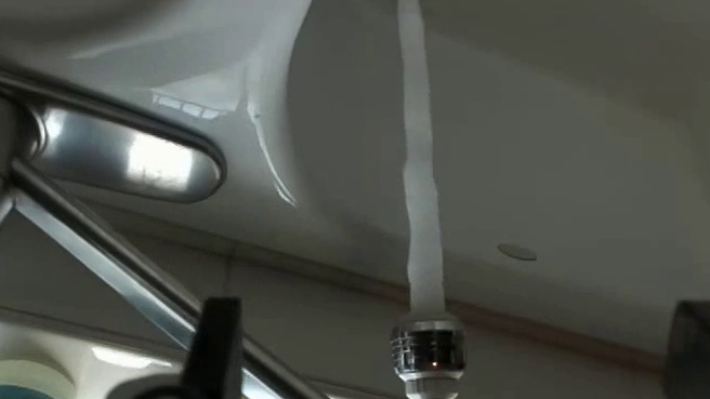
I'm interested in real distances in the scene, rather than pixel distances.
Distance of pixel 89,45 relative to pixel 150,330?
Just about 6.2 in.
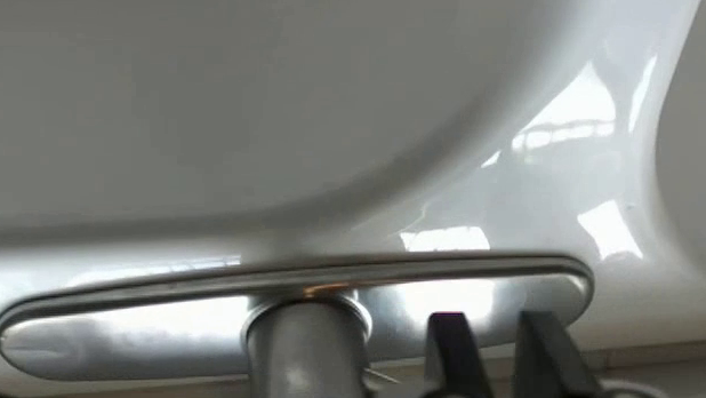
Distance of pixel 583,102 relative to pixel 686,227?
Just about 3.7 in.
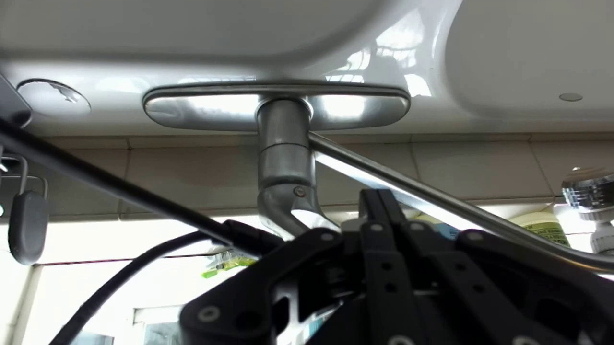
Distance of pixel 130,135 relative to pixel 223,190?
Just about 4.1 in.
